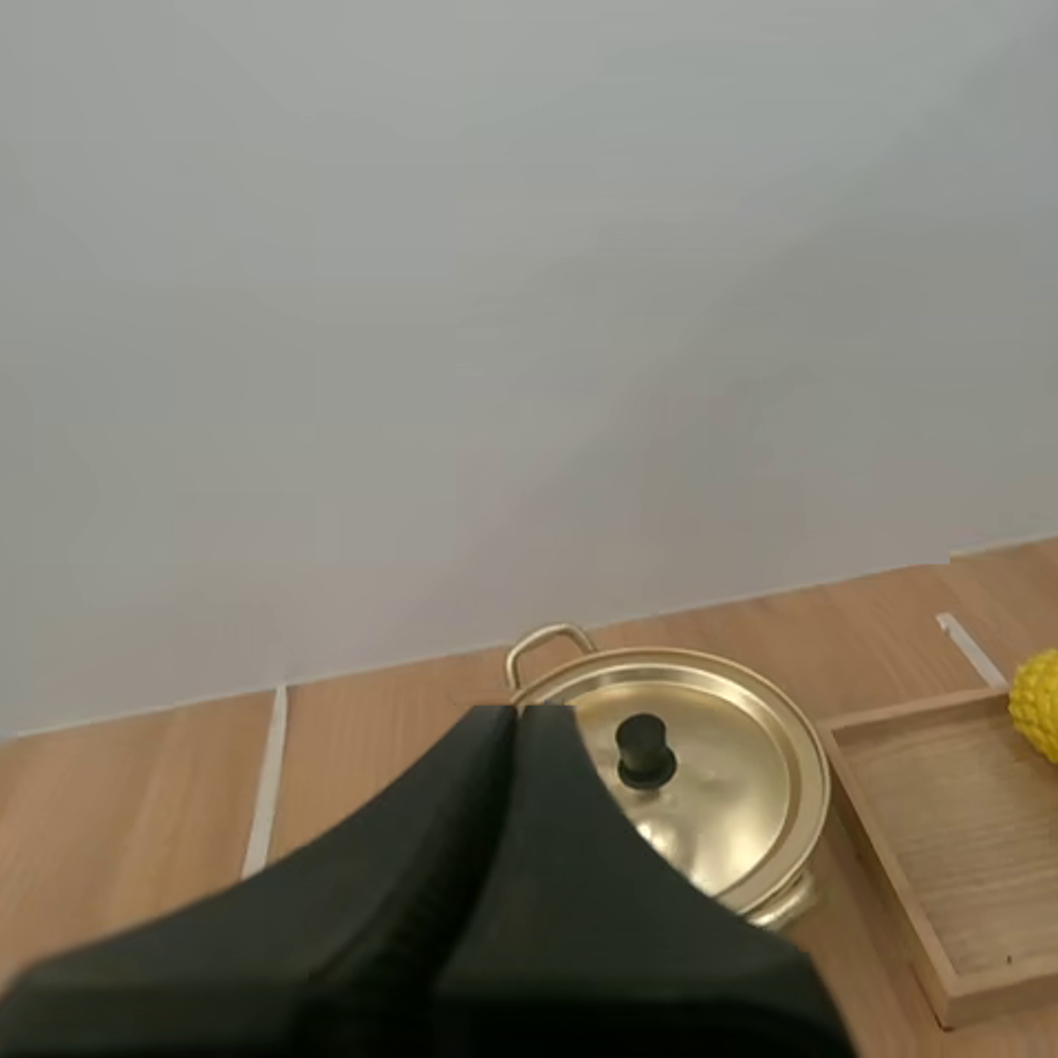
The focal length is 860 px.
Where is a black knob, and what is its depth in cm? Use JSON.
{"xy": [649, 761], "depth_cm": 38.6}
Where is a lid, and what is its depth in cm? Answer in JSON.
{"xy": [713, 761], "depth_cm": 40.3}
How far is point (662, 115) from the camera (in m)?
0.436
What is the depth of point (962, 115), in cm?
46.4
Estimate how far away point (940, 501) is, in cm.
60.8
